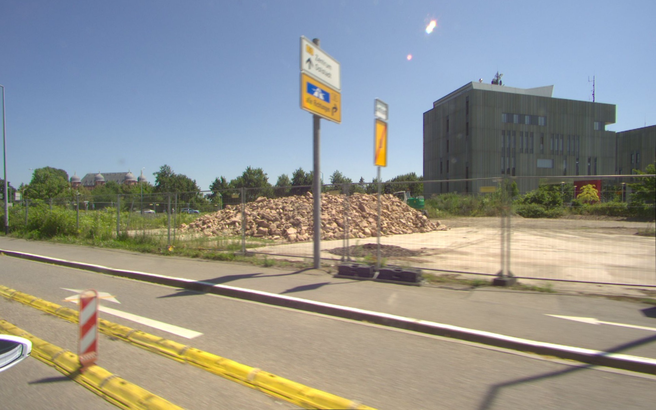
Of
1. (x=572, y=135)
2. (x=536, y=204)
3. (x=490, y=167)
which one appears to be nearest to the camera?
(x=536, y=204)

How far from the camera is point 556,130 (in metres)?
71.2

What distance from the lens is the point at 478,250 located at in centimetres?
1182

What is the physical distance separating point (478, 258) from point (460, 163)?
64121mm

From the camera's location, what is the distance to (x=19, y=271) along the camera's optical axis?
9.03 meters

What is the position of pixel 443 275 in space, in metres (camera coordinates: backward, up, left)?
(-7.55, -1.38, -2.60)

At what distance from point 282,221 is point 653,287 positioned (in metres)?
13.6

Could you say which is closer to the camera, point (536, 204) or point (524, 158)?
point (536, 204)

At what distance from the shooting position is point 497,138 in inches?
2642

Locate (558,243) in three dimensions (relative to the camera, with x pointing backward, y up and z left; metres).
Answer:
(-14.08, -1.28, -9.66)

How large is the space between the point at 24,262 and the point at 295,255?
8.52 m

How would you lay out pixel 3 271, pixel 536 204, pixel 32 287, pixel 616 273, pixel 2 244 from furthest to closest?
pixel 536 204, pixel 2 244, pixel 3 271, pixel 616 273, pixel 32 287

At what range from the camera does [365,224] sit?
17.7 metres

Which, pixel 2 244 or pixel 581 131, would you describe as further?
pixel 581 131

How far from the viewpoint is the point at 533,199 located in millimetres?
49929

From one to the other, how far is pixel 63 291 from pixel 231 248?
540 cm

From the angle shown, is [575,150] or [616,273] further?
[575,150]

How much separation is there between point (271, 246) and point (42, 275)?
6.73 metres

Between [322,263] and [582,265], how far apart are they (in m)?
6.91

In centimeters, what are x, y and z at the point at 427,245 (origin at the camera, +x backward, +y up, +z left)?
(-1321, -131, -389)

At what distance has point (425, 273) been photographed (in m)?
7.25

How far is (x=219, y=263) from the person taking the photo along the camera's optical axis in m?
9.39

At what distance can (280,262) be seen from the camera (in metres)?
9.16
